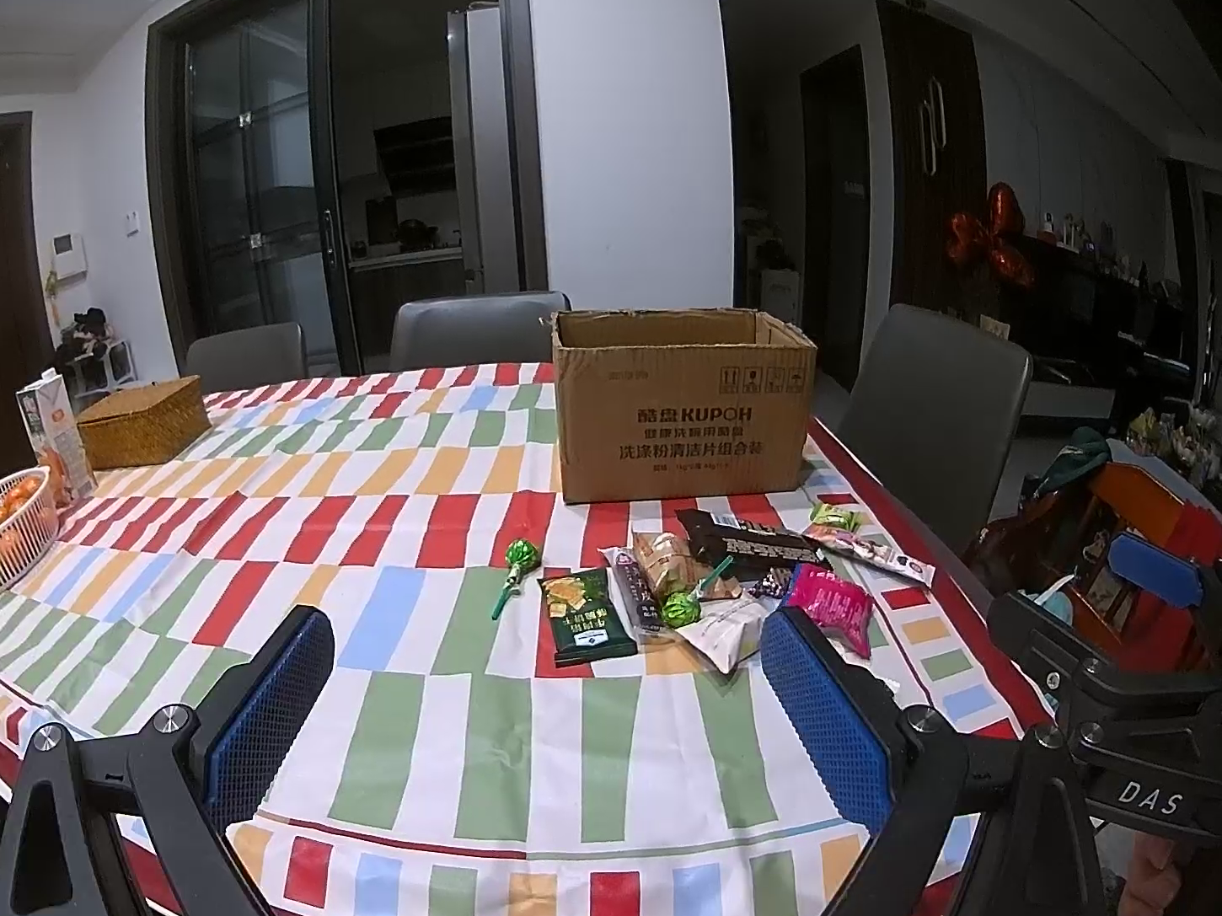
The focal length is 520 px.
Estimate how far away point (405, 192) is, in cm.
343.2
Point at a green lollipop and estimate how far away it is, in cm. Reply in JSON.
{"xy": [522, 557], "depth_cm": 39.2}
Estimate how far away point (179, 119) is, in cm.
135.3
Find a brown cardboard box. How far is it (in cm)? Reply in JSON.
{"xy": [662, 397], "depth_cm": 42.7}
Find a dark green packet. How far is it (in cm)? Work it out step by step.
Pixel: (587, 629)
Endpoints: (549, 623), (615, 611)
Apparent span = sqrt((615 - 549)^2 + (623 - 611)^2) = 67 px
Actual span: about 4.5 cm
Depth = focal length * actual span / apparent span = 520 * 4.5 / 67 = 34.9 cm
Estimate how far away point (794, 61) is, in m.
2.524
